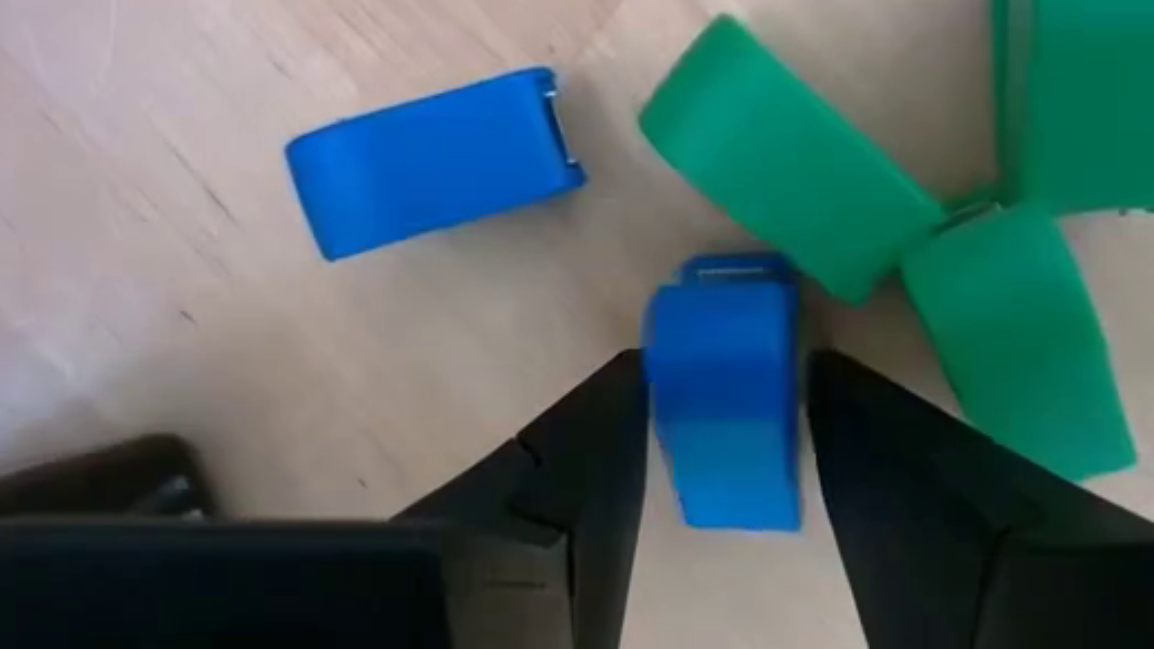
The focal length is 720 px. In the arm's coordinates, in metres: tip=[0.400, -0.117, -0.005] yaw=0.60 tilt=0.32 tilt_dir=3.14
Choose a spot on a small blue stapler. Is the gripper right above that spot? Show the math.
Small blue stapler: at (723, 394)
Spot straight below the gripper: (728, 382)
Offset right in the picture ≈ 0.003 m
Offset up in the picture ≈ 0.005 m
Picture right, in the arm's axes = (cos(yaw), sin(yaw)) = (cos(0.60), sin(0.60)) = (0.825, 0.565)
Picture up, in the arm's axes = (-sin(yaw), cos(yaw)) = (-0.565, 0.825)
Move = offset right × picture right + offset up × picture up = 0.003 × (0.825, 0.565) + 0.005 × (-0.565, 0.825) = (0.000, 0.006) m
Target = tip + move = (0.400, -0.117) + (0.000, 0.006) = (0.400, -0.111) m
Distance to move = √(0.000² + 0.006²) = 0.006 m
Lined up (within 0.02 m)? 0.006 < 0.02, so yes
